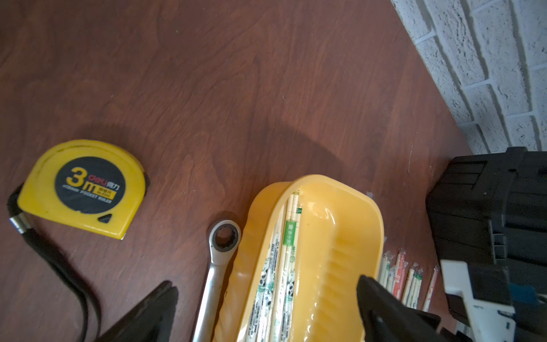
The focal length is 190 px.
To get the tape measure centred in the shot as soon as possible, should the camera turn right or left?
left
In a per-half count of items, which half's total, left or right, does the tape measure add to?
left
